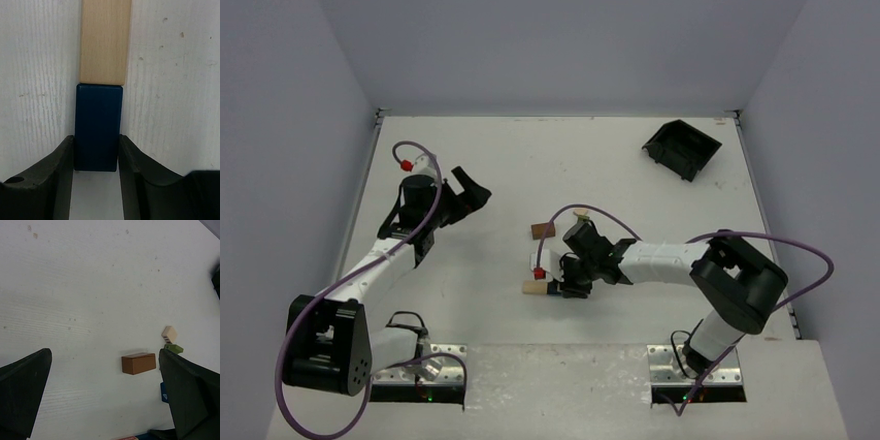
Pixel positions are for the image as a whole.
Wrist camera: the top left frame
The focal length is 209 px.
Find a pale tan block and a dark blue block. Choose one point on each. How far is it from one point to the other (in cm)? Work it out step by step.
Pale tan block: pixel (105, 33), depth ≈ 12.9 cm
Dark blue block: pixel (96, 133), depth ≈ 13.6 cm
Offset in the image plane ≈ 6.3 cm
Depth offset = 13.6 − 12.9 = 0.7 cm
Straight-line distance = √(offset in the image plane² + depth offset²) = √(6.3² + 0.7²) = 6.3 cm
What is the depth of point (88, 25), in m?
0.126
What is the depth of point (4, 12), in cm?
13.3
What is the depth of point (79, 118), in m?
0.133
